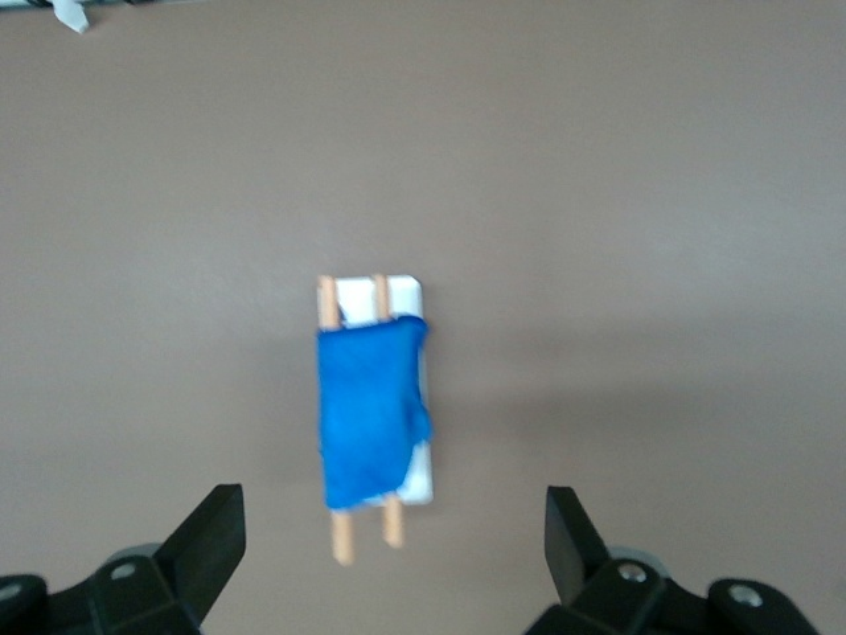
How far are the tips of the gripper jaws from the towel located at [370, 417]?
27.6cm.

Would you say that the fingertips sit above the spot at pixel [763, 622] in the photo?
Yes.

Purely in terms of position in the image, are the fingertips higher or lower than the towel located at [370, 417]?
Lower.

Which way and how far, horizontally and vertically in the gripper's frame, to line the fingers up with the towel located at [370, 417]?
Left: 3.8cm, down: 4.2cm.

